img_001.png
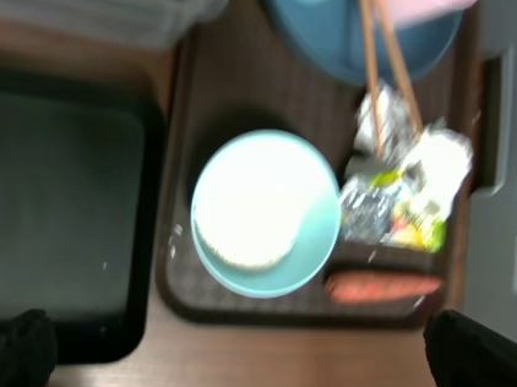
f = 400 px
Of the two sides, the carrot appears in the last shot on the right.
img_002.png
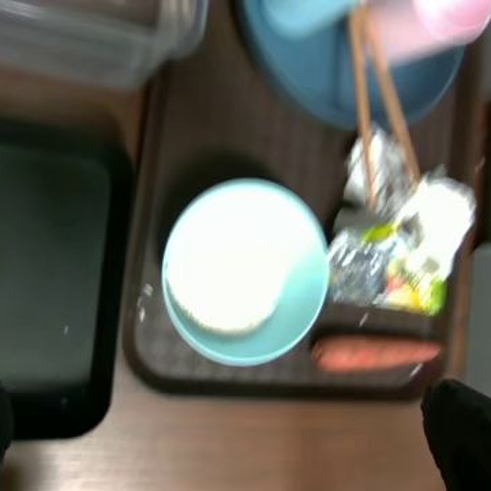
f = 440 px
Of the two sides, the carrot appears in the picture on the right.
